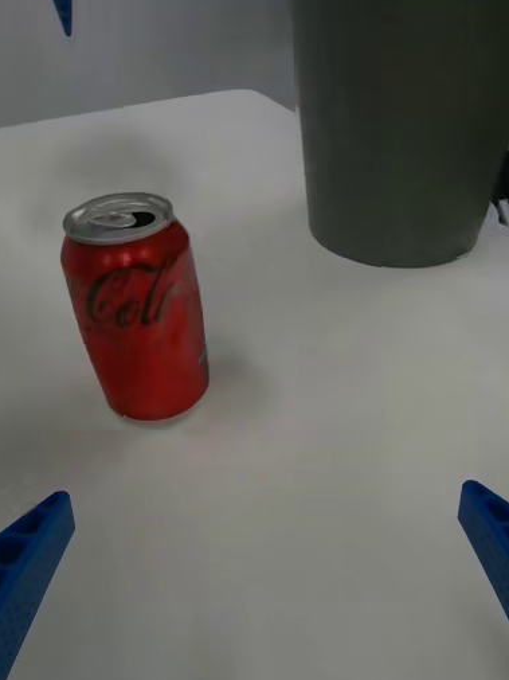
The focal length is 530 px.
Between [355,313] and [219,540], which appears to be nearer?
[219,540]

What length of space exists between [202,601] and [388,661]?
0.083 m

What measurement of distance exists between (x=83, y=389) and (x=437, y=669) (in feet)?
0.825

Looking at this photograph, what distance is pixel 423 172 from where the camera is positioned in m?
0.399

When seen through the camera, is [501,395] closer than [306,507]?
No

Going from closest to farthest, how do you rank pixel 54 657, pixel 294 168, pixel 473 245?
pixel 54 657, pixel 473 245, pixel 294 168

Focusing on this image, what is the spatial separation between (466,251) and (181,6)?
1.313m

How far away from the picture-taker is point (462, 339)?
1.225 feet

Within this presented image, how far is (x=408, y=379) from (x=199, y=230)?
0.272 m

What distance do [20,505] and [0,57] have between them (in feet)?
4.582

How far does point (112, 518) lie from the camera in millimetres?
268

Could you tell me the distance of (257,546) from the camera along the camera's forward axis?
0.255 metres

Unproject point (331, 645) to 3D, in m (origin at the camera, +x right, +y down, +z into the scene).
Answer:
(0.032, 0.129, 0.217)

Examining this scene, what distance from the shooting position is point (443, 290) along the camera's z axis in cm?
42.3

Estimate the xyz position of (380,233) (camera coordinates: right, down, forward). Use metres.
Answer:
(0.105, -0.089, 0.439)

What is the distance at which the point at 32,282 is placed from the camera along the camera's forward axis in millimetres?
450

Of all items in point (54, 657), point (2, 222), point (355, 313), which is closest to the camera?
point (54, 657)

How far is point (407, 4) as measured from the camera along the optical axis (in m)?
0.323

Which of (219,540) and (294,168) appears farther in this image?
(294,168)

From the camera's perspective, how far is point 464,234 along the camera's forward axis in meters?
0.448

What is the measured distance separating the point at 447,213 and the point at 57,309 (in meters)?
0.322

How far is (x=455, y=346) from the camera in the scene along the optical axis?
368 millimetres

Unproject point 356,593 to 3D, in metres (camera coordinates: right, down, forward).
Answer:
(0.046, 0.115, 0.234)
